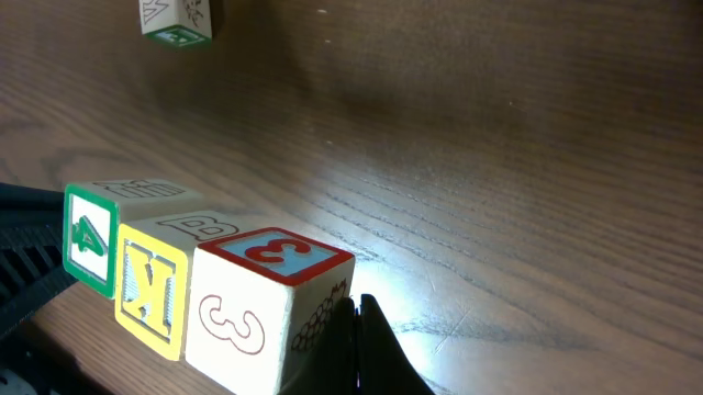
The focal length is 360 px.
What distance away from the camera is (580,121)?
16.8cm

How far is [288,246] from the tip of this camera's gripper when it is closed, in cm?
2.7

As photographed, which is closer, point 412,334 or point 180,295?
point 180,295

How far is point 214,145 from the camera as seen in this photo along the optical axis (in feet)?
0.802

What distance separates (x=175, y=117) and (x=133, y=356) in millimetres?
199

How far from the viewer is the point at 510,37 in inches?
6.92

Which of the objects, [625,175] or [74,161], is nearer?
[625,175]

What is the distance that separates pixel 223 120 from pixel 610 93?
220mm

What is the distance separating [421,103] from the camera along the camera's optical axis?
0.635 ft

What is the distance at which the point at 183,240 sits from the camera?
99 millimetres

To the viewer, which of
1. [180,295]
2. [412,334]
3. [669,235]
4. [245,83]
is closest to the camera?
[180,295]

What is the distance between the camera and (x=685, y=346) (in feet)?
0.526

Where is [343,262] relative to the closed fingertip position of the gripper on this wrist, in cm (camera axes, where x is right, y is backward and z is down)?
(-0.1, -0.2, -1.7)

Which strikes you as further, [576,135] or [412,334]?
[412,334]

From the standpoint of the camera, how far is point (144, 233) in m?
0.099

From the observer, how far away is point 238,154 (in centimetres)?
23.8

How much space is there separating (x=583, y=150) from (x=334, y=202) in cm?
13.2

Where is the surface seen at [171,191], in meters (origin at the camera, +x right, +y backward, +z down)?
(-0.067, -0.135, -0.002)

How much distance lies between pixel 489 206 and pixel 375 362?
14.4 cm

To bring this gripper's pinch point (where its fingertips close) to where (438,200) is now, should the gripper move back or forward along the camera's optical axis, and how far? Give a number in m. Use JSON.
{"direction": "forward", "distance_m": 0.100}

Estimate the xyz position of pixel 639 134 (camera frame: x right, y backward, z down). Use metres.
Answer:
(0.132, -0.160, -0.028)

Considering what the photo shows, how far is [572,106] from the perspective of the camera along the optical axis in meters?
0.169

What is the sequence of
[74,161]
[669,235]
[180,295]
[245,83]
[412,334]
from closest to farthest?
[180,295] → [669,235] → [412,334] → [245,83] → [74,161]

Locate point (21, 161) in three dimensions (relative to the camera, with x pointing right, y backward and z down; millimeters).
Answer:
(-299, -323, -31)

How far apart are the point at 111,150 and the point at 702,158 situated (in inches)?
14.37

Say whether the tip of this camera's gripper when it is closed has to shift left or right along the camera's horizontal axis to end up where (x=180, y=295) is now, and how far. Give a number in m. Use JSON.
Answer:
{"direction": "left", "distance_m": 0.044}

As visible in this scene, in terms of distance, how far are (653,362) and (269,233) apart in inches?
7.40
